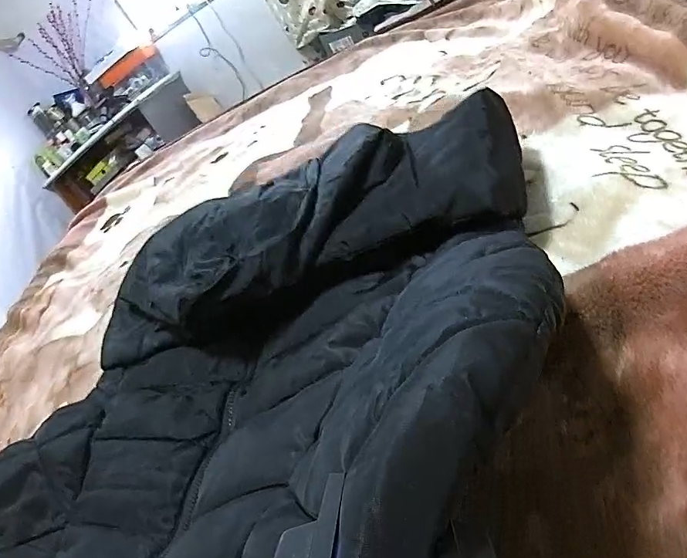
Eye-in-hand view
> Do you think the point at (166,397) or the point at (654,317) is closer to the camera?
point at (654,317)
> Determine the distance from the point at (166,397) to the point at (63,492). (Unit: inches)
4.7
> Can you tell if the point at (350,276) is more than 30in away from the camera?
No
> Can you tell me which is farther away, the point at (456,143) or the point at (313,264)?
point at (456,143)
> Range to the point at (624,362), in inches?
9.7
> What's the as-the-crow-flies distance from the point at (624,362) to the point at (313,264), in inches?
8.0
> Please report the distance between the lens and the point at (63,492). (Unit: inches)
11.4
